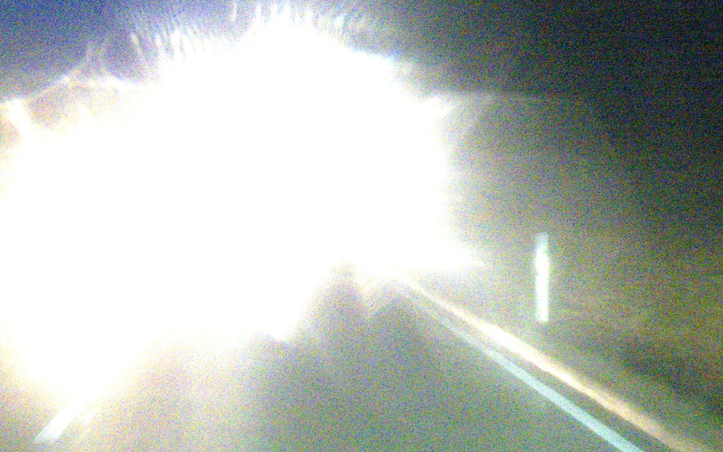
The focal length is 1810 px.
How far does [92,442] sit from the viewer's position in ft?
36.3

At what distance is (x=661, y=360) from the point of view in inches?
640

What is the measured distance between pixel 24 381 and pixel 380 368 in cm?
317

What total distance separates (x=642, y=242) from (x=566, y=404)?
10.6m

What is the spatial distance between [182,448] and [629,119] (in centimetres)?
2464

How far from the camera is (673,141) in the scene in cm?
2941

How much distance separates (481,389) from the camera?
1465cm

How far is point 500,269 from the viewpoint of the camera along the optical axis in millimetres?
32271

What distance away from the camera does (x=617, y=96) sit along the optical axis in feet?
112

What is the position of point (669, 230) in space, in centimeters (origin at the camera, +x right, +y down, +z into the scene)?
(405, 6, 2382)

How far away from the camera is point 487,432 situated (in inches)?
456

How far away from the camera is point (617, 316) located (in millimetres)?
20310

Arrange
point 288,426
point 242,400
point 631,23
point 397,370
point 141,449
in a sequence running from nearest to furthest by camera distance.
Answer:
point 141,449 → point 288,426 → point 242,400 → point 397,370 → point 631,23

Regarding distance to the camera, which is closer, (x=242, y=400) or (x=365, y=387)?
(x=242, y=400)

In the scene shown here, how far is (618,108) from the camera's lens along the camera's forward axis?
113 ft

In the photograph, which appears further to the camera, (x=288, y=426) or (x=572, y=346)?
(x=572, y=346)

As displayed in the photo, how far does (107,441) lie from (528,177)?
37.9 metres

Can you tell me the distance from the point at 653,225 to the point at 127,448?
15.2 m

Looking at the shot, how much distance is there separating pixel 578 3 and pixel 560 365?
24.5 m

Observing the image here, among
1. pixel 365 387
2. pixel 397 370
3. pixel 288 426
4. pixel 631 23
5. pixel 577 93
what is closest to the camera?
pixel 288 426

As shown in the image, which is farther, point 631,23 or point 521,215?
point 521,215

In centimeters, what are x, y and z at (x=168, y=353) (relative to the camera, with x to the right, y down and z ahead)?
(-186, 121, 1741)

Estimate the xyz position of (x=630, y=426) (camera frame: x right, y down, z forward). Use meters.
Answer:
(1.79, 1.33, 12.08)
